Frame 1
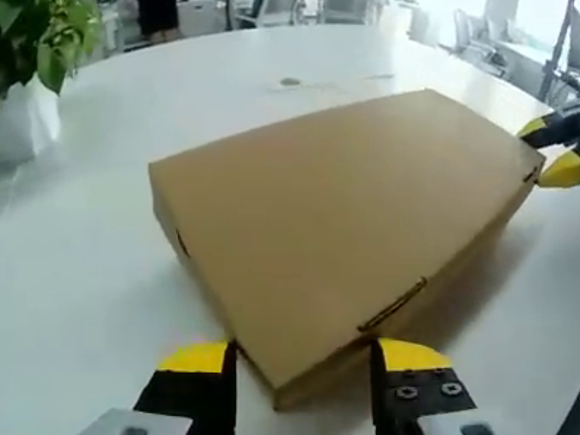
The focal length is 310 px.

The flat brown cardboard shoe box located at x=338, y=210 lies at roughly 14.7 centimetres from the camera.
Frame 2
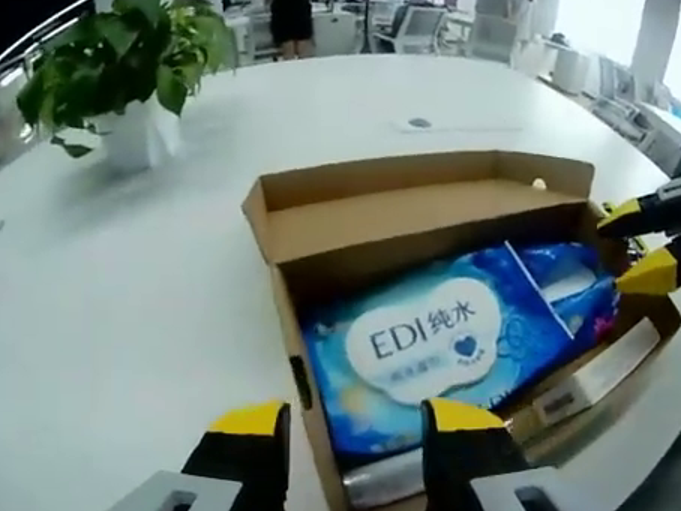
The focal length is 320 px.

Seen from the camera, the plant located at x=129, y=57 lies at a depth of 28.3 centimetres.
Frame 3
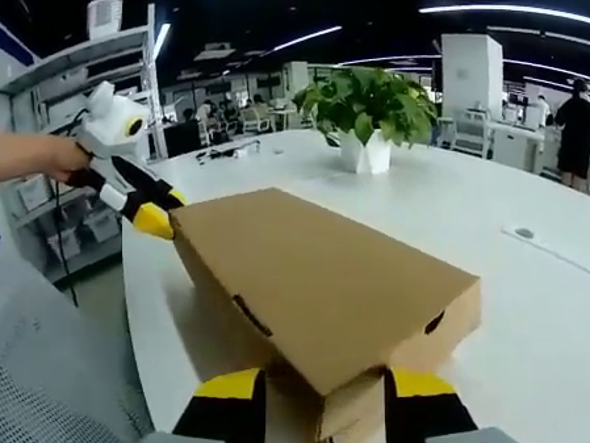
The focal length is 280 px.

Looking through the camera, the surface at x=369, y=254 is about 17.3 centimetres away.
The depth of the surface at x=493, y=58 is 363.6 centimetres.
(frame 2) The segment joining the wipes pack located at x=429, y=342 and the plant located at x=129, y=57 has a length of 46.8 centimetres.
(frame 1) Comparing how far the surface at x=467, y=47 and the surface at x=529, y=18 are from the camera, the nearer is the surface at x=467, y=47.
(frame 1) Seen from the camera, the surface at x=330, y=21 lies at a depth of 257.4 centimetres.
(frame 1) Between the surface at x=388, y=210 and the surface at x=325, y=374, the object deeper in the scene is the surface at x=388, y=210.
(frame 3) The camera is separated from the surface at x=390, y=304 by 12.9 centimetres.
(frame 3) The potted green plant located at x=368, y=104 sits 61.6 centimetres from the camera.
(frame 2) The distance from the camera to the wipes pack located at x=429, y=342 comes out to 19.7 centimetres.
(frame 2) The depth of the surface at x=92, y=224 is 36.5 centimetres.
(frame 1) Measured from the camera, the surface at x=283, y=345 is 10.0 centimetres away.
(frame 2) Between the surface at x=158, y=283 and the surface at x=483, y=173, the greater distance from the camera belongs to the surface at x=483, y=173.
